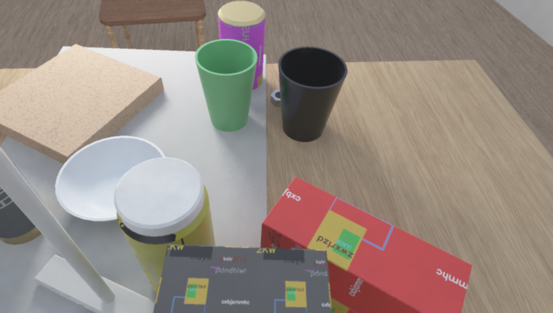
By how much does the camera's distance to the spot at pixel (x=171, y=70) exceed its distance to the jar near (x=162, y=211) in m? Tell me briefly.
0.347 m, approximately.
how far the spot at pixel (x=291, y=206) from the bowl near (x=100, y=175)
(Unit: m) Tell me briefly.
My estimate is 0.269 m.
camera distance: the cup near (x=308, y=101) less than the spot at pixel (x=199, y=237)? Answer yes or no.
No.
